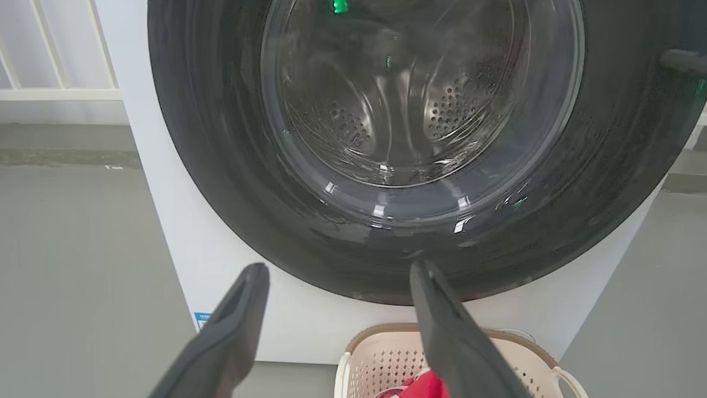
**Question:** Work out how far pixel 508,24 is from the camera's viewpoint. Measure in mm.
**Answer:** Around 328 millimeters.

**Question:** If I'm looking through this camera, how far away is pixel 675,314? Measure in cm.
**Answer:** Estimated at 67.6 centimeters.

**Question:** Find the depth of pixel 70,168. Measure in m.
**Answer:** Roughly 1.101 meters from the viewpoint.

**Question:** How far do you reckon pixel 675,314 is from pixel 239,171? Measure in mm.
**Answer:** My estimate is 834 millimeters.

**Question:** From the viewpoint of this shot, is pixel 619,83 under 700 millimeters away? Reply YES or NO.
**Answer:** YES

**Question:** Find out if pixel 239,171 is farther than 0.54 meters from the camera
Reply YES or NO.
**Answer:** NO

